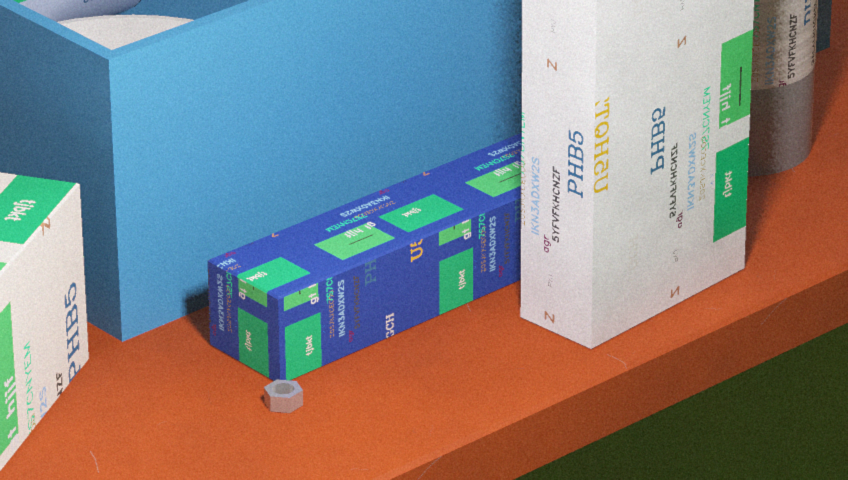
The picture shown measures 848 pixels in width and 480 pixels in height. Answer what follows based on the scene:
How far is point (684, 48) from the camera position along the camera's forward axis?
1482 mm

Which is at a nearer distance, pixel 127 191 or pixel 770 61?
pixel 127 191

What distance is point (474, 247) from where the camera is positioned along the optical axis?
152.6cm

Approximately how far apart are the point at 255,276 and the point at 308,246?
3.1cm

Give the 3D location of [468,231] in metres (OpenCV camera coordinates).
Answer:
(0.017, -0.003, 1.521)

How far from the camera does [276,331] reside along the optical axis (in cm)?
146.9

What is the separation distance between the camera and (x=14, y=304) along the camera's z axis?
55.70 inches

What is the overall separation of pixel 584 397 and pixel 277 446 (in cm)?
12.3

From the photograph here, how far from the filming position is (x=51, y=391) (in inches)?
57.60

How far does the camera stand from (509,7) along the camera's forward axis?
62.75 inches

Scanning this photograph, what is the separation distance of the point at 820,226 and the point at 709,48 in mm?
130

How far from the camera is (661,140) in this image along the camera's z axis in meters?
1.49

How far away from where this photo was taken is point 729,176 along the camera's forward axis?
5.023ft

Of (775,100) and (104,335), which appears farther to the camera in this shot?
(775,100)

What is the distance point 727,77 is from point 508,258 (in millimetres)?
114

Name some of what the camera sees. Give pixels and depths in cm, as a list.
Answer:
- box (371, 266): 149.0 cm

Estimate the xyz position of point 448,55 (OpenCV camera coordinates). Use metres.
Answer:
(0.010, -0.075, 1.579)

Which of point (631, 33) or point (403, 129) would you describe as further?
point (403, 129)
